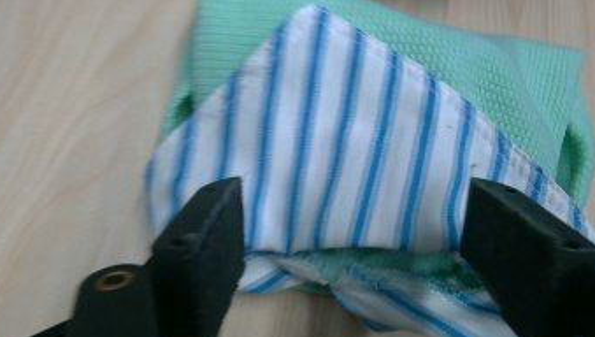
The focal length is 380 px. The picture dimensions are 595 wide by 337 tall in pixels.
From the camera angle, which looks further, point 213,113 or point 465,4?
point 465,4

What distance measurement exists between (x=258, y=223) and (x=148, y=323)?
0.243ft

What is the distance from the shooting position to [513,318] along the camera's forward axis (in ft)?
0.245

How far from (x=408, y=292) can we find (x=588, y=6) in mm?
198

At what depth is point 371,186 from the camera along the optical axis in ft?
0.402

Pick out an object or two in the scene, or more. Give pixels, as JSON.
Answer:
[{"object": "mint-green waffle cloth", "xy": [511, 67]}]

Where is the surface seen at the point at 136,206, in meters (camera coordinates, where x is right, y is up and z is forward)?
(-0.062, -0.015, 0.151)

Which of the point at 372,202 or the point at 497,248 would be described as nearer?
the point at 497,248

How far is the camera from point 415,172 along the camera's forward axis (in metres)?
0.120

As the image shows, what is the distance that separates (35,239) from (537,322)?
0.530 feet

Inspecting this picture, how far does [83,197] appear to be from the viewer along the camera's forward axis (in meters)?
0.152

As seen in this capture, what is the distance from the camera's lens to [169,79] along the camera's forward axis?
174 mm

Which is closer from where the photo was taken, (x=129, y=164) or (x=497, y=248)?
(x=497, y=248)

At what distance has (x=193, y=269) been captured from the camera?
0.066 meters

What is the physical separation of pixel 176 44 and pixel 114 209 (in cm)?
8.0

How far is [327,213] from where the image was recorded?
0.124 meters

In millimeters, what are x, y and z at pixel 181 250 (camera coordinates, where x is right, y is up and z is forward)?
(-20, -14, 66)

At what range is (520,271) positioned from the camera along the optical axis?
73 mm
